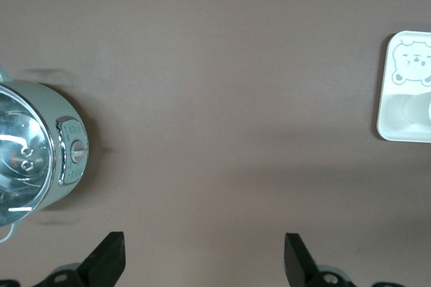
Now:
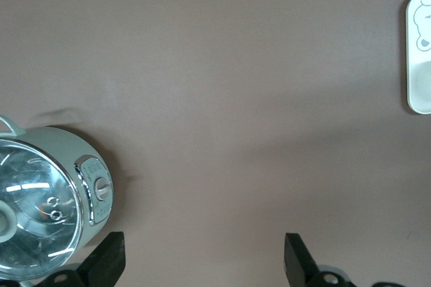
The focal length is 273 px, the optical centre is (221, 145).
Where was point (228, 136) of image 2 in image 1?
[210, 127]
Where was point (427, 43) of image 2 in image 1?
[401, 77]
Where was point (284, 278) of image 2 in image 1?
[237, 273]
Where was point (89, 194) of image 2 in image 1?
[64, 155]
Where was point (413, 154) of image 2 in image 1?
[374, 175]
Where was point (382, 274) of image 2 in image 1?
hidden
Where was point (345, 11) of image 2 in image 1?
[336, 34]
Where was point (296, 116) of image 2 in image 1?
[276, 120]
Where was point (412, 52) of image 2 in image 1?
[387, 83]
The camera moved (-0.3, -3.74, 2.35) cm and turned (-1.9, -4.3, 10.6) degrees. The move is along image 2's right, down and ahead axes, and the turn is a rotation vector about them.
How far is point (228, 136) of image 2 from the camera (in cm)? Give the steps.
Same point in image 1: (210, 127)
Lens distortion: small
Corrected for the turn = (210, 127) rotated by (1.9, 4.3, -10.6) degrees = (226, 118)
Shift in y = 118 - 136 = -18 px
Pixels from centre = 118 - 145 = -27 px
Depth = (focal length * move down - pixels from centre * move ahead) / shift = (273 * (-3.74) - (-27) * 2.35) / (-18) = (-1021.02 - (-63.45)) / (-18) = -957.57 / (-18) = 53.2 cm
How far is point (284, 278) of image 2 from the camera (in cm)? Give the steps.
Same point in image 1: (237, 273)
Lens distortion: small
Corrected for the turn = (237, 273) rotated by (1.9, 4.3, -10.6) degrees = (280, 256)
Shift in y = 256 - 278 = -22 px
Pixels from centre = 256 - 145 = 111 px
Depth = (focal length * move down - pixels from centre * move ahead) / shift = (273 * (-3.74) - 111 * 2.35) / (-22) = (-1021.02 - 260.85) / (-22) = -1281.87 / (-22) = 58.3 cm
